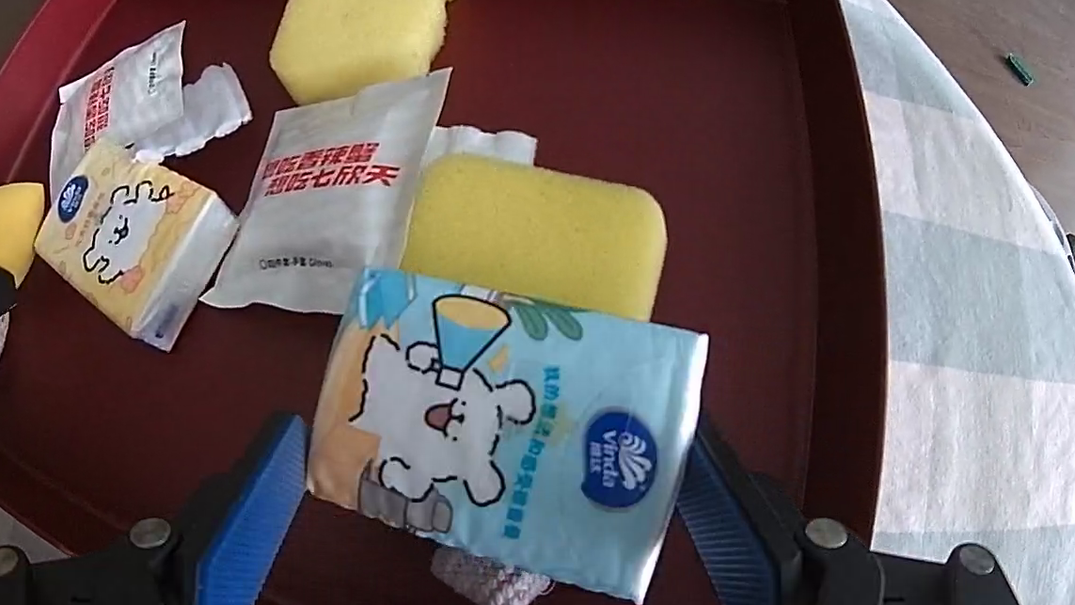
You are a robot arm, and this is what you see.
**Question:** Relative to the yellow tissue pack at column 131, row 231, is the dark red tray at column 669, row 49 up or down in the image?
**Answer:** up

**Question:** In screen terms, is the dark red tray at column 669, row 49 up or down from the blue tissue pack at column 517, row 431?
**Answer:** up

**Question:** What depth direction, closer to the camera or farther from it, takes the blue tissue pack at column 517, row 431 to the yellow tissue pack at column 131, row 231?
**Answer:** farther

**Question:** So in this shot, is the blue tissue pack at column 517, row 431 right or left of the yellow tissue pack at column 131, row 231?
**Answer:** right

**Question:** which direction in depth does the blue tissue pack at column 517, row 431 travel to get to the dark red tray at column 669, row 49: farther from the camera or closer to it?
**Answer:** farther

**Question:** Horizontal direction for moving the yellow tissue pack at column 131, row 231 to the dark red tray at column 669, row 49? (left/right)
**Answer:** right

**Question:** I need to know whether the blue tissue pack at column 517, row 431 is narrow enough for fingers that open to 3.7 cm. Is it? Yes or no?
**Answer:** no

